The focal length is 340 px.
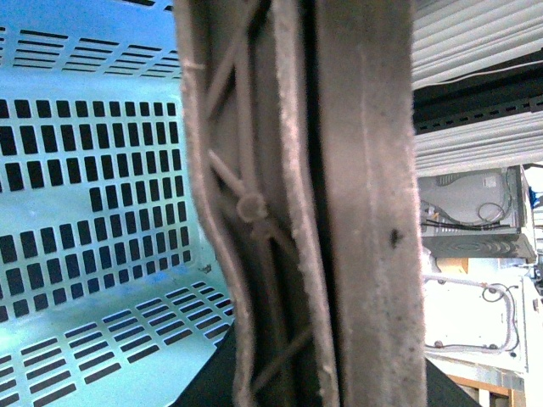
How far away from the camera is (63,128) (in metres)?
0.263

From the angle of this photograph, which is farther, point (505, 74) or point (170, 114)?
point (505, 74)

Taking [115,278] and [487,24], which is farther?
[487,24]

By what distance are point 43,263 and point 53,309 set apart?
0.133 feet

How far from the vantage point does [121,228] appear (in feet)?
1.006

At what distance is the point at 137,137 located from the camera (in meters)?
0.304

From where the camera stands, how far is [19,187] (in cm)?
25.2

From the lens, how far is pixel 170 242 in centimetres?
34.2

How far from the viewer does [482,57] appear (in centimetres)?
56.8

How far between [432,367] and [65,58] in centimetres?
26.0

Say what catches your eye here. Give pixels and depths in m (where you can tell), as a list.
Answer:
- handle (255, 204)
- basket wall (86, 170): 0.279 m

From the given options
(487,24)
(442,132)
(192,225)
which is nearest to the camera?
(192,225)

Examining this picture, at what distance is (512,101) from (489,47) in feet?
0.344

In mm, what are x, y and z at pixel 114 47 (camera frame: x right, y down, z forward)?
(-100, -101, 213)

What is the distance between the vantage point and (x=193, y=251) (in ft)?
1.184

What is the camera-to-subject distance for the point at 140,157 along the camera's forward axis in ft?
1.014

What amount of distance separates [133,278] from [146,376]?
0.106 m

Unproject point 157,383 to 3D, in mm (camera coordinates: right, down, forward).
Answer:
(-79, 123, 234)
